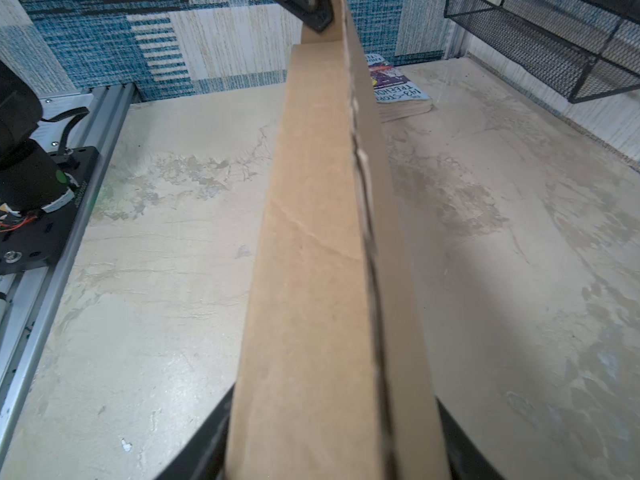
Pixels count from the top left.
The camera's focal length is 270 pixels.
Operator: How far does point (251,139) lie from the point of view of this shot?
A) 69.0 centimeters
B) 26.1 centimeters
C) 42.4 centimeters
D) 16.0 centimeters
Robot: C
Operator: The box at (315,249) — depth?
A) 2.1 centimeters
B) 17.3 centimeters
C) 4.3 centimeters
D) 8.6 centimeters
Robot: D
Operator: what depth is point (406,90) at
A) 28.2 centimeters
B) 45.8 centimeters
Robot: B
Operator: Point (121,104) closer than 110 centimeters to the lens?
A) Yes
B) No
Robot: A
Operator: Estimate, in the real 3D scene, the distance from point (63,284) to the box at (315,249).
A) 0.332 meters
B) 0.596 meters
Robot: A
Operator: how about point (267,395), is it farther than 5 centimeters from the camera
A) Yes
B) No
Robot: A
